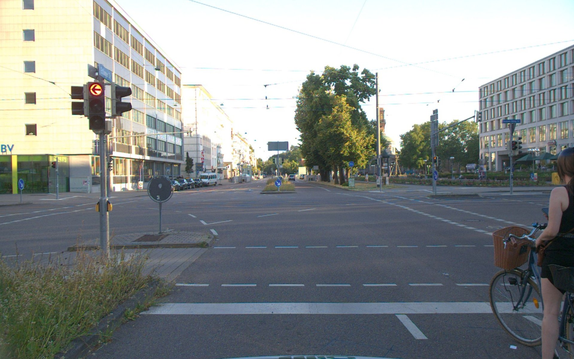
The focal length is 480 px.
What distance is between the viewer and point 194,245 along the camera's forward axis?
1089cm

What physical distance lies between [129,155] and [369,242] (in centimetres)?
5904

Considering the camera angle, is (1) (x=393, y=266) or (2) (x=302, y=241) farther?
(2) (x=302, y=241)

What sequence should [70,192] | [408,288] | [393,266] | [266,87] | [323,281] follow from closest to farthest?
[408,288] < [323,281] < [393,266] < [266,87] < [70,192]

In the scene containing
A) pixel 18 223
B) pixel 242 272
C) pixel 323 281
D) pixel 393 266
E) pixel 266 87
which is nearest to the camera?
pixel 323 281

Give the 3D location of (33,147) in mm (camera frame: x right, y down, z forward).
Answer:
(-28624, -3056, 53439)

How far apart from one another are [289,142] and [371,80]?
84.5ft

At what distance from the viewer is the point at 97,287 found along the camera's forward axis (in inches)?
197

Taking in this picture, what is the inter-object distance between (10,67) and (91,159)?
1295 cm

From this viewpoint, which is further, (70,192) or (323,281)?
(70,192)

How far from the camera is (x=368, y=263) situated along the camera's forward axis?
890 cm

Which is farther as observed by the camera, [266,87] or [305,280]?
[266,87]

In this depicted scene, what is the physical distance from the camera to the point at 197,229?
14.8 metres

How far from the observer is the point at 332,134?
60901mm

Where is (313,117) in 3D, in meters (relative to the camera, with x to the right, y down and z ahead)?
(3.23, -8.24, 70.65)

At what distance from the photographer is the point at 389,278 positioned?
25.2 feet

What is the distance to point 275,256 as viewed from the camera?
32.1ft

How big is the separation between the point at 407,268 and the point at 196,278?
3601 millimetres

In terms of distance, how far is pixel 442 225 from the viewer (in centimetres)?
1515

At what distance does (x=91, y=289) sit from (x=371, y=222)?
40.9 feet

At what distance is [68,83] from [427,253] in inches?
2073

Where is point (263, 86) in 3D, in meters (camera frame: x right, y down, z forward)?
(-1.30, -4.00, 22.37)

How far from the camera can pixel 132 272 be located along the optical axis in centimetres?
604
